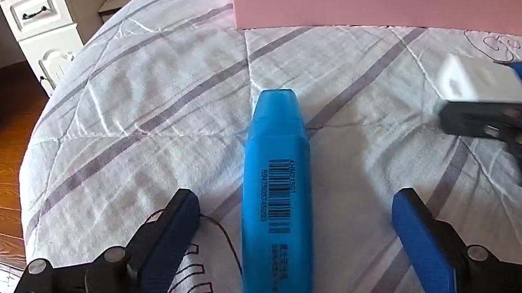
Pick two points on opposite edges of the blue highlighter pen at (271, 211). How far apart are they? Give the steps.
Physical span ~ 2.3 cm
Edge pixels: (242, 211), (311, 211)
Span in pixels = 311 - 242 = 69 px
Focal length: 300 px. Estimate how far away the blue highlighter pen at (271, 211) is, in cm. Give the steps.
Distance = focal length * physical span / span in pixels = 300 * 2.3 / 69 = 10.0 cm
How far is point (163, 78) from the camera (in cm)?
16.1
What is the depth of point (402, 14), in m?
0.206
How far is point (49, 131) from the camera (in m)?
0.131
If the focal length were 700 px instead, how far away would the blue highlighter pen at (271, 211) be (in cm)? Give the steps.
Distance = focal length * physical span / span in pixels = 700 * 2.3 / 69 = 23.3 cm
